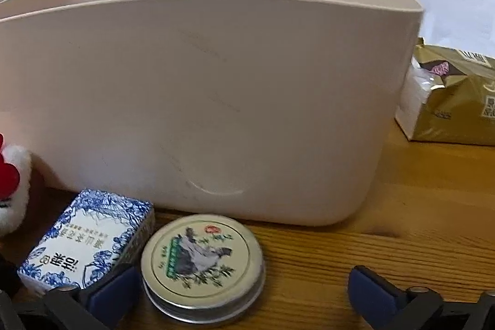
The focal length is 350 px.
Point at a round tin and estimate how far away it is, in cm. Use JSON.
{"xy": [202, 265], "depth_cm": 13.9}
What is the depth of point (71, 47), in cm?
11.3
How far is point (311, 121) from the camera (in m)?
0.126
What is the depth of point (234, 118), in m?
0.130
